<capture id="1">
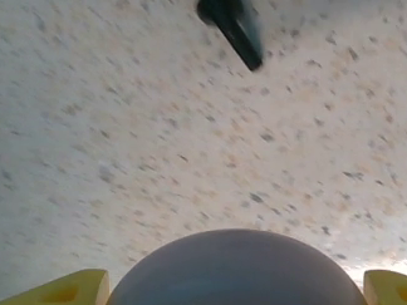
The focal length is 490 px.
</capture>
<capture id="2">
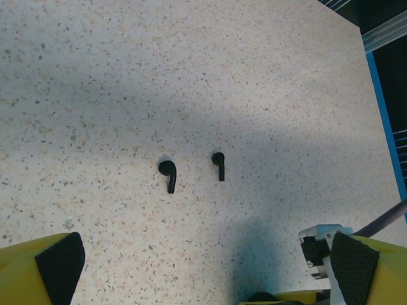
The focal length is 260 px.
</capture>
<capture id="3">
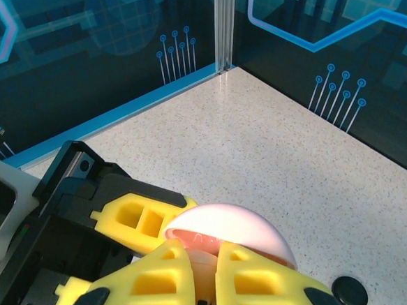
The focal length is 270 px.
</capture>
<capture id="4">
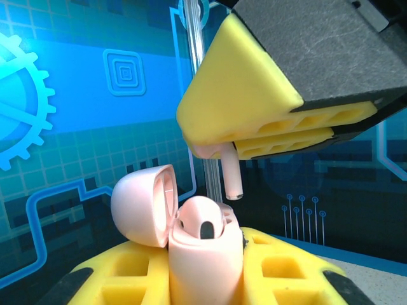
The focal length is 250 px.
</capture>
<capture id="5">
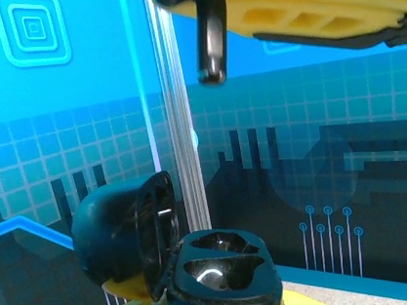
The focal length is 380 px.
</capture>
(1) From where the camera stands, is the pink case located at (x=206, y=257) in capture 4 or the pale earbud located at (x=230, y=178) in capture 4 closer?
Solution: The pink case, by the look of it.
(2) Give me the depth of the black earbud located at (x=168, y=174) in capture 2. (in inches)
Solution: The black earbud located at (x=168, y=174) in capture 2 sits about 10.0 in away.
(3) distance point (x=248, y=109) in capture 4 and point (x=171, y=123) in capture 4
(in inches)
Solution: Roughly 28.1 in.
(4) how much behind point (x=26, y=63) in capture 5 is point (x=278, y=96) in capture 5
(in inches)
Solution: by 4.6 in
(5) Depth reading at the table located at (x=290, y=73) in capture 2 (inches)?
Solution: Approximately 16.8 in.
